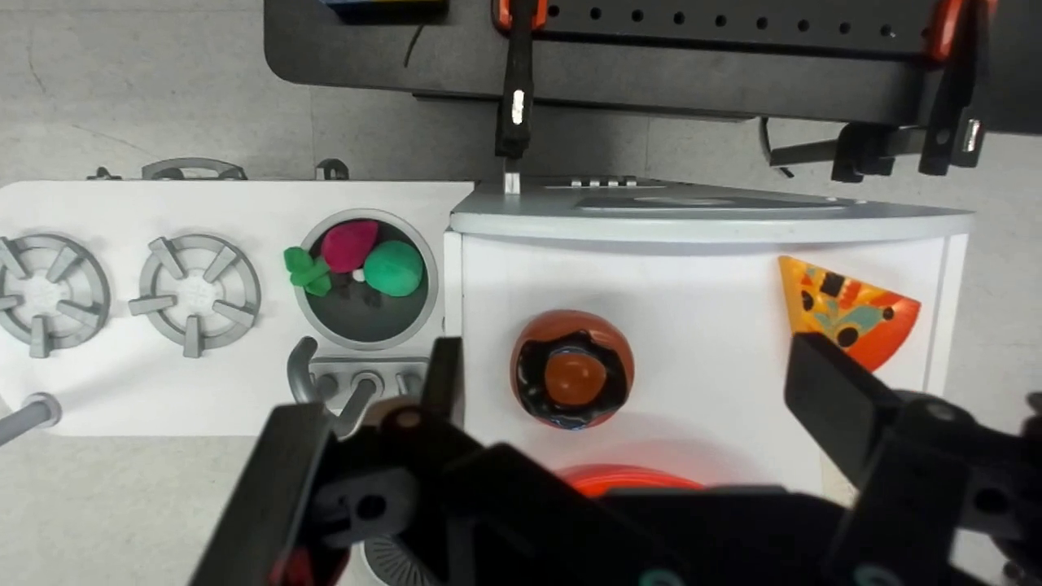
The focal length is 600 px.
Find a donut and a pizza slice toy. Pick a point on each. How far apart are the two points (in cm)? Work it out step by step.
Donut: pixel (575, 374), depth ~ 28.2 cm
Pizza slice toy: pixel (850, 313), depth ~ 28.6 cm
Gap in the image plane ~ 13.5 cm
Depth gap = 28.6 - 28.2 = 0.4 cm
Total distance = sqrt(gap in the image plane**2 + depth gap**2) = sqrt(13.5**2 + 0.4**2) = 13.5 cm
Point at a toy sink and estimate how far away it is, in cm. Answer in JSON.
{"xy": [366, 313], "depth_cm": 72.0}
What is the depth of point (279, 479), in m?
0.096
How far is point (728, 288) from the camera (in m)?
0.297
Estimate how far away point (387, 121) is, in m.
1.081
